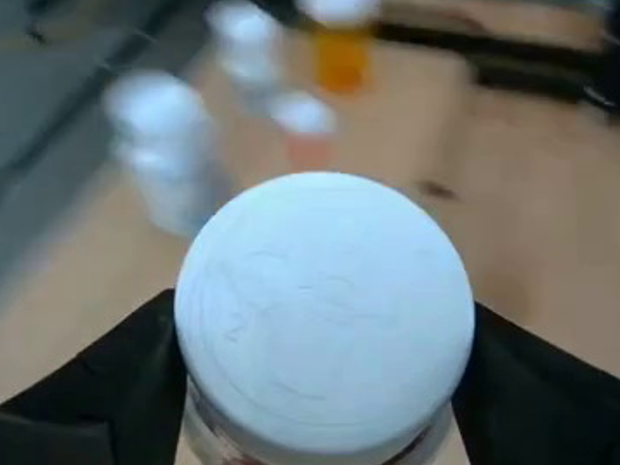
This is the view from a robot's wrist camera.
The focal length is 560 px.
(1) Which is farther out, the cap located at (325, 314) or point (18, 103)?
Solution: point (18, 103)
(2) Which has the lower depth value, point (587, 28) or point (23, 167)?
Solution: point (587, 28)
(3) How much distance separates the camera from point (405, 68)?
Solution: 41.0 cm
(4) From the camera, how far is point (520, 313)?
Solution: 43.9 cm
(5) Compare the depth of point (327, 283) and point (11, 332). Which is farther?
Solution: point (11, 332)
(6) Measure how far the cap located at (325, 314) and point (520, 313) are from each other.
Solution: 39.2 cm
